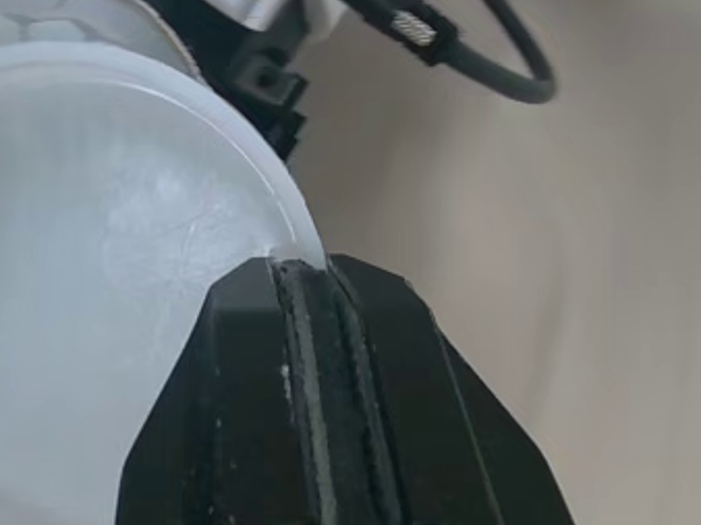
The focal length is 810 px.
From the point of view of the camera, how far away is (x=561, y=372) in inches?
11.62

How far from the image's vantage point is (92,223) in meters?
0.106

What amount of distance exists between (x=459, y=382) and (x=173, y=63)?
0.219ft

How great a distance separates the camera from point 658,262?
314 mm

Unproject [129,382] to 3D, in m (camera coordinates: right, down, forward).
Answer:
(-0.030, 0.016, 0.106)

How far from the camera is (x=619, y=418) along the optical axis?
0.300m

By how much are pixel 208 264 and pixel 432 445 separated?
51 millimetres

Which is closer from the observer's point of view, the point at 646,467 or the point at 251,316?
the point at 251,316

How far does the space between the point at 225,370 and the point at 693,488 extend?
281mm

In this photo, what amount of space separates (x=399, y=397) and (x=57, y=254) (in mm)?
59

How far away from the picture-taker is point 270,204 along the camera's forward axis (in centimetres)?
10.5

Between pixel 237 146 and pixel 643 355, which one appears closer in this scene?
pixel 237 146

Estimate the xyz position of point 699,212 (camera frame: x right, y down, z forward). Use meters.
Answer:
(0.129, -0.019, 0.323)

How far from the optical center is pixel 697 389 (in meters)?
0.312

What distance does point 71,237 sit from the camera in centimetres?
10.6

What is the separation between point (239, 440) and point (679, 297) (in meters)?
0.283

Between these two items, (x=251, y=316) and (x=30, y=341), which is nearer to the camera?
(x=251, y=316)

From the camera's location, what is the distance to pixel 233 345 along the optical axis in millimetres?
69

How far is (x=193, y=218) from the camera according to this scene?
107 millimetres

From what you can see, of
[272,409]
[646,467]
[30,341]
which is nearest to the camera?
[272,409]

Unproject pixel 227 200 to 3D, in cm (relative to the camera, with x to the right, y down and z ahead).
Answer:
(-1.7, -0.8, 10.7)

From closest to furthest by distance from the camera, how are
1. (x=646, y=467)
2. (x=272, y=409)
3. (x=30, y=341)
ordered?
(x=272, y=409) < (x=30, y=341) < (x=646, y=467)

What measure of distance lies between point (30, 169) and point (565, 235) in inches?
9.14
